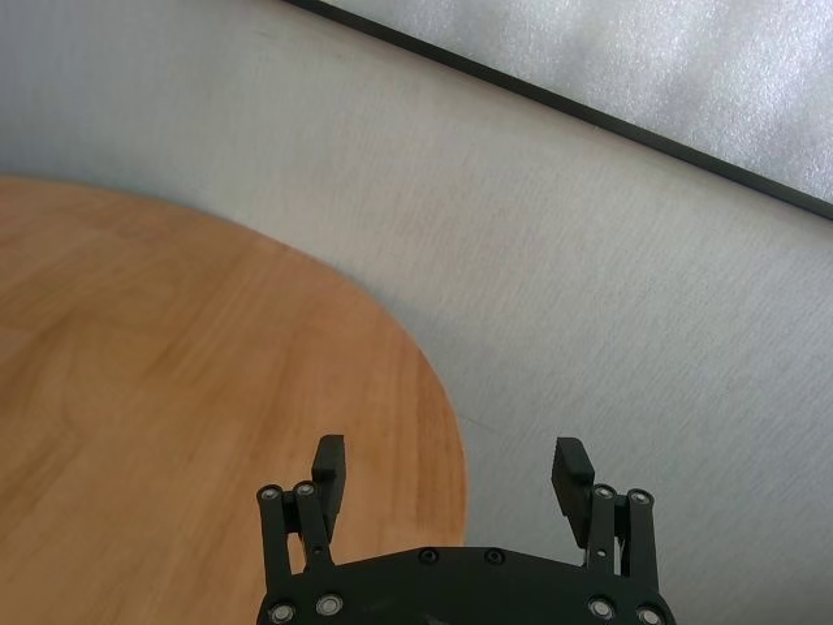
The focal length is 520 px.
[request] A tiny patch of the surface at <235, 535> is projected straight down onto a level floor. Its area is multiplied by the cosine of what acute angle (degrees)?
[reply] 0 deg
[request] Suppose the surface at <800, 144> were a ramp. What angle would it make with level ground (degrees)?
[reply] 90 deg
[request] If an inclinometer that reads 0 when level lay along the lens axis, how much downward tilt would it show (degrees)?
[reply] 27 deg
